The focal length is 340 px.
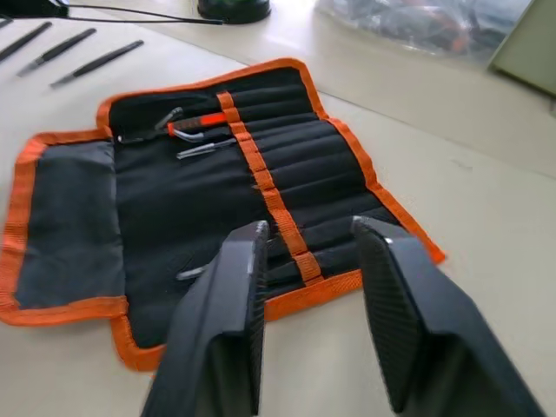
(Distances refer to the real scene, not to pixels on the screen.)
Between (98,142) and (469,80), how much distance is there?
12.53 inches

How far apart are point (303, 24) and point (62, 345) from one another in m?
0.386

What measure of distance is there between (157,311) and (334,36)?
338mm

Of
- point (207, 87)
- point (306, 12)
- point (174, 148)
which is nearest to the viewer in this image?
point (174, 148)

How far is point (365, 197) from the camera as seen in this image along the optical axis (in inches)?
8.16

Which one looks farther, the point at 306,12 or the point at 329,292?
the point at 306,12

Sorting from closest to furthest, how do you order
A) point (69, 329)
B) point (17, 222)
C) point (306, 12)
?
point (69, 329) < point (17, 222) < point (306, 12)

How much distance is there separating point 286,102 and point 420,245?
0.216 metres

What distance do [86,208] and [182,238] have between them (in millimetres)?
61

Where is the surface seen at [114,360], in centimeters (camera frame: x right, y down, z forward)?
(-7.1, 6.7, 14.6)

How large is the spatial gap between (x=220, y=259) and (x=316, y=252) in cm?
11.3

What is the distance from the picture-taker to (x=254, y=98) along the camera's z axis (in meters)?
0.268

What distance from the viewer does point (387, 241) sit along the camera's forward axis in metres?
0.076

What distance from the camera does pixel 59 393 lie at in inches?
5.44

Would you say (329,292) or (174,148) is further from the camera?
(174,148)

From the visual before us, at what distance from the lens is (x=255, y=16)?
0.391 metres

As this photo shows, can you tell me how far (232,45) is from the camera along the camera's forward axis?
1.165 feet

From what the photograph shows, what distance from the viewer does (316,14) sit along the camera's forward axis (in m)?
0.411

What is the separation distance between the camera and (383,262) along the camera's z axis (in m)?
0.074

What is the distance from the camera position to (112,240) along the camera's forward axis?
186mm

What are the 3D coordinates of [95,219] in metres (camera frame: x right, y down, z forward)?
(-0.103, 0.007, 0.193)

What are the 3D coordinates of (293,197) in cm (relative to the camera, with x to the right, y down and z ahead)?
(1.0, -0.5, 20.4)

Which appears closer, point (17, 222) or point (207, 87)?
point (17, 222)
